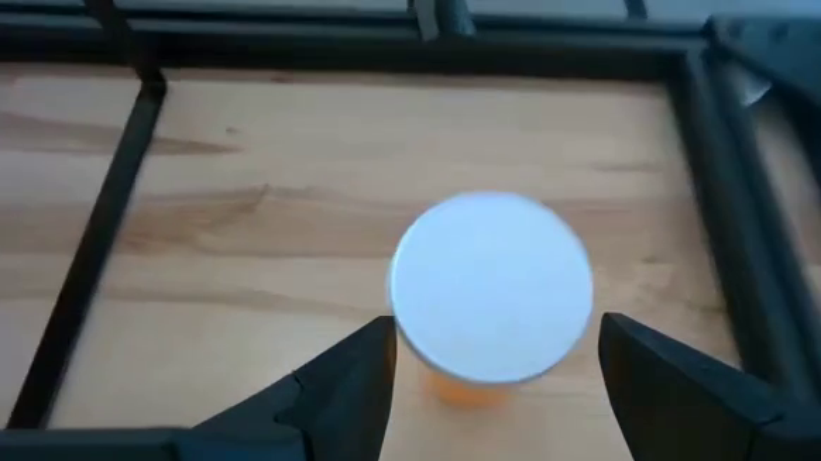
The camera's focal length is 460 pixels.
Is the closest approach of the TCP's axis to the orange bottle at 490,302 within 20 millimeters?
Yes

